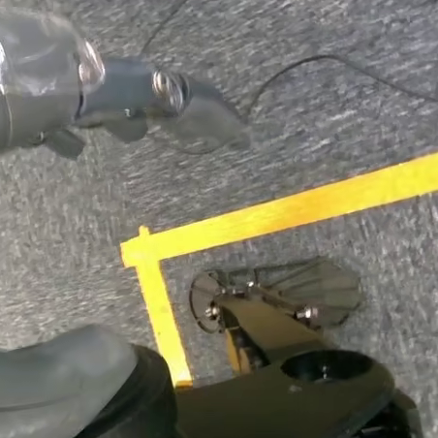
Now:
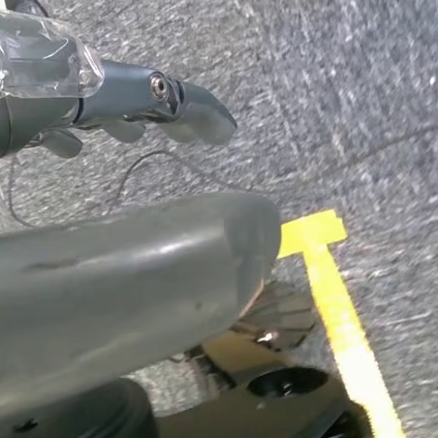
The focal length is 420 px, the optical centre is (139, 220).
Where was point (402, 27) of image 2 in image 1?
out of view
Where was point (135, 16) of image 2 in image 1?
out of view
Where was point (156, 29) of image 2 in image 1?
out of view
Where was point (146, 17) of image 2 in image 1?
out of view
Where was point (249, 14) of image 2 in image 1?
out of view
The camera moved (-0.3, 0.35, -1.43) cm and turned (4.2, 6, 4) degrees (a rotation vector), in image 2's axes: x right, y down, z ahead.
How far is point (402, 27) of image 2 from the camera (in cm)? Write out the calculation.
Same point in image 1: out of view, so can't triangulate
Depth by eye ≈ 47.7 cm
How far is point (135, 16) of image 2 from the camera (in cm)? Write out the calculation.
Same point in image 1: out of view, so can't triangulate
Depth by eye ≈ 57.1 cm
